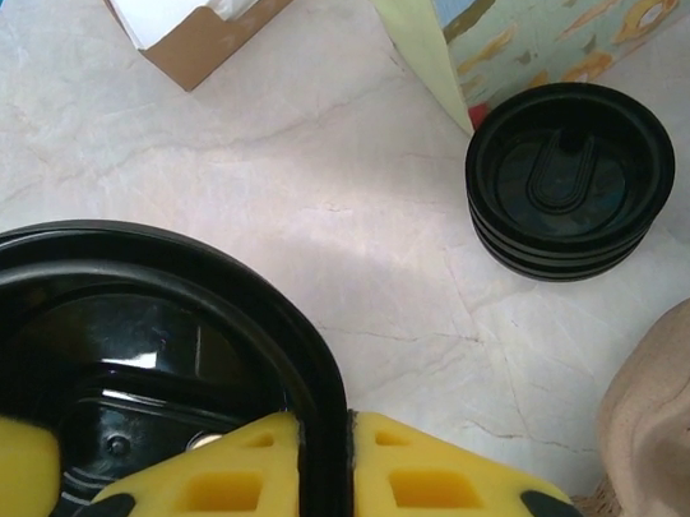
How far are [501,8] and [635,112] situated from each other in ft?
0.271

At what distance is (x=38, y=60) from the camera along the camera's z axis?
1.675 feet

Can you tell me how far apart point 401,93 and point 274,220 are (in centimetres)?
12.5

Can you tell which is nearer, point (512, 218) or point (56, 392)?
point (56, 392)

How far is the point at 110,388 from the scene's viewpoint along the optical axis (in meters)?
0.094

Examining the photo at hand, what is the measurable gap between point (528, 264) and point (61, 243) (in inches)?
8.83

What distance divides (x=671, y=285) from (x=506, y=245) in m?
0.095

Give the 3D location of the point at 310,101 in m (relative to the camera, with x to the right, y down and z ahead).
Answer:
(-0.026, -0.118, 0.373)

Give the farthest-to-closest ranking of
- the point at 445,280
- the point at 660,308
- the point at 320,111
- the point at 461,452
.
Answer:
the point at 320,111 → the point at 445,280 → the point at 660,308 → the point at 461,452

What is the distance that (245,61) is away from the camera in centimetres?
40.5

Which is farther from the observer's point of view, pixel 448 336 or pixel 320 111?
pixel 320 111

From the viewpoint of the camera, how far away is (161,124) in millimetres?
424

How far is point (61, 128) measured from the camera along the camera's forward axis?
0.471 m

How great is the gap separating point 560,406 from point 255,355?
232 mm

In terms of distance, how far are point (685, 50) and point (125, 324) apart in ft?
1.090

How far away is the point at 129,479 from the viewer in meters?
0.066

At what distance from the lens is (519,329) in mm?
288

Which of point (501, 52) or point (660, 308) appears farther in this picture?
point (660, 308)

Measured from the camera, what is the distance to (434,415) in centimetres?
29.4

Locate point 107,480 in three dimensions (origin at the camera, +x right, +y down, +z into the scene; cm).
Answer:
(-4.7, 4.4, 9.7)

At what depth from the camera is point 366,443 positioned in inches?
3.03

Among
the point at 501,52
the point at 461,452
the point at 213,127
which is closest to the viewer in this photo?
the point at 461,452

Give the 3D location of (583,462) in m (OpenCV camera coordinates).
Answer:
(0.122, 0.104, 0.263)
